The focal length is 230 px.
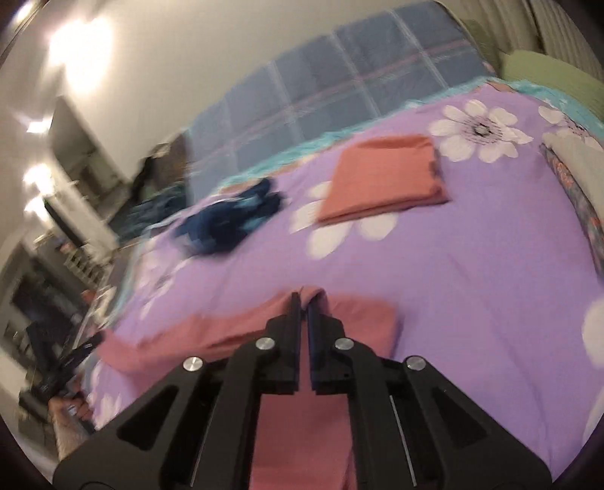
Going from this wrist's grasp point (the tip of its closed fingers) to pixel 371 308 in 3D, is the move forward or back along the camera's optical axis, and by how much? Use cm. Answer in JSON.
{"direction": "forward", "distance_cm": 7.6}

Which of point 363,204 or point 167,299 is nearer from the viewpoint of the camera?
point 363,204

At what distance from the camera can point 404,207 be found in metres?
0.280

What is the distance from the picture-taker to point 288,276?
0.311 m

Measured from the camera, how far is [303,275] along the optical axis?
0.297 meters

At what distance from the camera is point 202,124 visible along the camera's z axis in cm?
103.8

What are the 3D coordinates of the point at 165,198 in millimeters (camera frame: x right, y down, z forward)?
(-774, -220, 1123)

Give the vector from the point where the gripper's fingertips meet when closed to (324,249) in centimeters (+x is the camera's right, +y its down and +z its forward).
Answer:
(2.8, -2.1, 17.9)

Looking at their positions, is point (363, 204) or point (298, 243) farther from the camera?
point (298, 243)

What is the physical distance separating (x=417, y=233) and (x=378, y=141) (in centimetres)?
30.0

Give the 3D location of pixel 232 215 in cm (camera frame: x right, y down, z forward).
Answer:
(-14.0, -4.4, 44.6)

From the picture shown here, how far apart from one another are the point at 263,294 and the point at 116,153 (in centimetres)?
205.8

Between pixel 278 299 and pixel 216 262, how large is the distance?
21.3 centimetres

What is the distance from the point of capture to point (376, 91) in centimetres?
73.0

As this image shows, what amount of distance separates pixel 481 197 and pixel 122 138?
7.015ft

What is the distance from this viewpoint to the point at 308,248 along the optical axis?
32.4 cm

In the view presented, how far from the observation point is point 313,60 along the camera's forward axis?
773mm

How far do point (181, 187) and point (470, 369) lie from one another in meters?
1.362

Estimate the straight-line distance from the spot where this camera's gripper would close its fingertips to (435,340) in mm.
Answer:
122

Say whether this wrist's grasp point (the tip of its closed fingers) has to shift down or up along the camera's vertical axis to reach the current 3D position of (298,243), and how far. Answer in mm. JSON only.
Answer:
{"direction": "up", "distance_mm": 28}

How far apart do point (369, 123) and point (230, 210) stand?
0.618m

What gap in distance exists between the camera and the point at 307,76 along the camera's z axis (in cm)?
79.9

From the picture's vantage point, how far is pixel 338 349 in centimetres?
7.5

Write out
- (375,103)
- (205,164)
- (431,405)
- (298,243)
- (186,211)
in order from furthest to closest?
1. (205,164)
2. (186,211)
3. (375,103)
4. (298,243)
5. (431,405)

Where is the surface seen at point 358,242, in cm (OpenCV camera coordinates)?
(6.9, 0.6, 28.1)

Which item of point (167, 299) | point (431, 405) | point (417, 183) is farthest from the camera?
point (167, 299)
